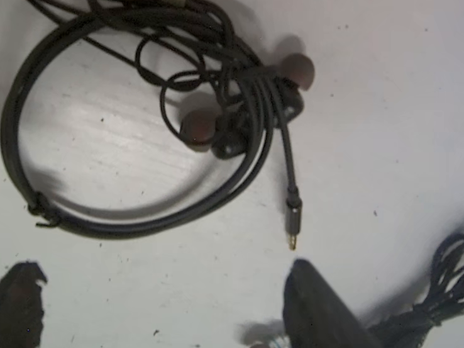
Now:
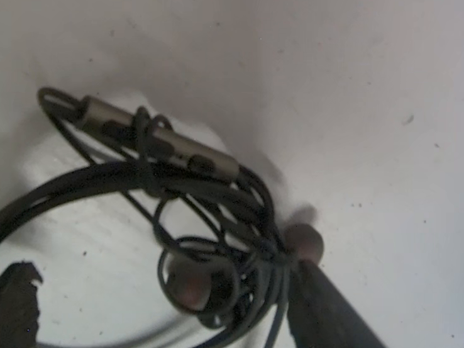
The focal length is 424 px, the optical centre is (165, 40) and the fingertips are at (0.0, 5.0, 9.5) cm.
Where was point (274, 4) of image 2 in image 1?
out of view
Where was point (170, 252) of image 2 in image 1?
[167, 94]
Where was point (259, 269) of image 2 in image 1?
[239, 81]
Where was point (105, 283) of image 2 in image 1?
[130, 145]
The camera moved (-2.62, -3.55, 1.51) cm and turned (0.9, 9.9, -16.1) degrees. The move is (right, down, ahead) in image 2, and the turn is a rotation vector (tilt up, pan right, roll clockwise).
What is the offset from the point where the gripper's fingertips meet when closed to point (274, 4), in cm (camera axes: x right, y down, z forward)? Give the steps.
Same point in image 1: out of view, so can't triangulate
Depth ≈ 9.6 cm
Right of the camera = (x - centre x) * depth / focal length = (274 - 165) * 9.6 / 424 = 2.5 cm
Down from the camera = (y - centre y) * depth / focal length = (4 - 40) * 9.6 / 424 = -0.8 cm
Offset = (right, down, depth) - fingertips = (2.5, -0.8, 9.6) - (0.0, 5.0, 9.5) = (2.5, -5.8, 0.1) cm
Between the fingers? no
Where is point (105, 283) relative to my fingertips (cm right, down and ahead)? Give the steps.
Same point in image 1: (130, 145)
Lens distortion: small
Corrected for the turn = (130, 145) rotated by (-0.9, -9.9, 16.1) degrees = (25, 131)
Disparity in y = 131 - 283 = -152 px
Pixels from centre = 131 - 40 = 91 px
Depth = (focal length * move down - pixels from centre * move ahead) / disparity = (424 * (-3.55) - 91 * 1.51) / (-152) = (-1505.2 - 137.41) / (-152) = -1642.61 / (-152) = 10.8 cm
Right of the camera ≈ -1.5 cm
Down from the camera ≈ 5.8 cm
Offset = (right, down, depth) - fingertips = (-1.5, 5.8, 10.8) - (0.0, 5.0, 9.5) = (-1.5, 0.8, 1.3) cm
Between the fingers? maybe
